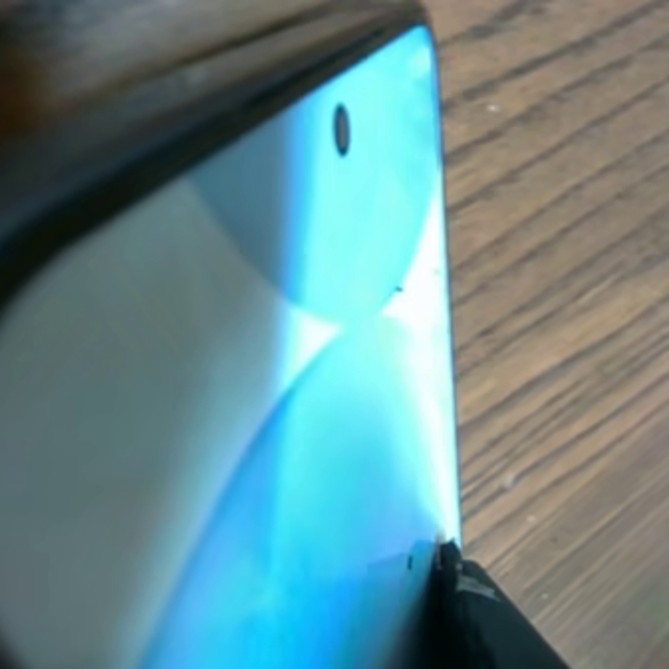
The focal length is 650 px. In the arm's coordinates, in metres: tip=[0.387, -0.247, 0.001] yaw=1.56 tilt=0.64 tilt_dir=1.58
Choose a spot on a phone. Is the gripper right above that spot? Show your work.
Phone: at (96, 384)
Going straight down, the gripper lands at: (362, 587)
Error right in the image ~ -0.032 m
Error up in the image ~ 0.045 m
Image right, in the arm's axes = (cos(yaw), sin(yaw)) = (cos(1.56), sin(1.56)) = (0.011, 1.000)
Image up, in the arm's axes = (-sin(yaw), cos(yaw)) = (-1.000, 0.011)
Move = error right * image right + error up * image up = -0.032 * (0.011, 1.000) + 0.045 * (-1.000, 0.011) = (-0.045, -0.032) m
Goal = tip + move = (0.387, -0.247) + (-0.045, -0.032) = (0.342, -0.279) m
Length of the move = sqrt((-0.045)**2 + (-0.032)**2) = 0.055 m
Lined up (within 0.02 m)? 0.055 >= 0.02, so no
